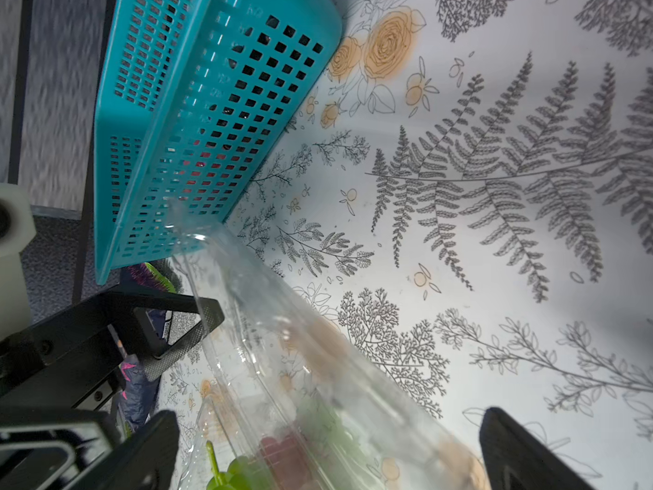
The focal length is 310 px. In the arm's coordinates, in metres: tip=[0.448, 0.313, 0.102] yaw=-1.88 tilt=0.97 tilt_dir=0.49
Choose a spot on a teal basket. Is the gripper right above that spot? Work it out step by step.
Teal basket: at (224, 43)
Going straight down, the gripper lands at: (453, 380)
Offset right in the image ≈ -0.087 m
Offset up in the image ≈ 0.176 m
Image right, in the arm's axes = (cos(yaw), sin(yaw)) = (cos(-1.88), sin(-1.88)) = (-0.304, -0.953)
Image up, in the arm's axes = (-sin(yaw), cos(yaw)) = (0.953, -0.304)
Move = offset right × image right + offset up × image up = -0.087 × (-0.304, -0.953) + 0.176 × (0.953, -0.304) = (0.194, 0.029) m
Goal = tip + move = (0.448, 0.313) + (0.194, 0.029) = (0.642, 0.342) m
Distance to move = √(0.194² + 0.029²) = 0.196 m
Lined up (within 0.02 m)? 0.196 ≥ 0.02, so no
